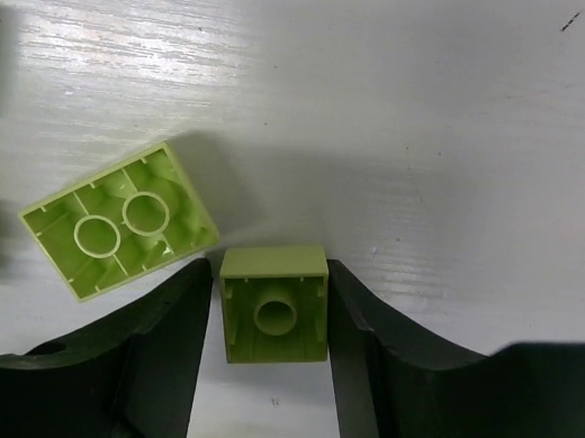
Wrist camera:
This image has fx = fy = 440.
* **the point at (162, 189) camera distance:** 4.8 inches
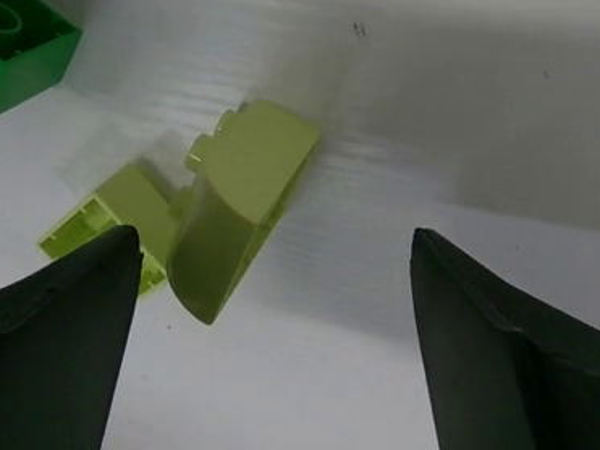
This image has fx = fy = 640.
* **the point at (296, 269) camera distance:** 7.4 inches
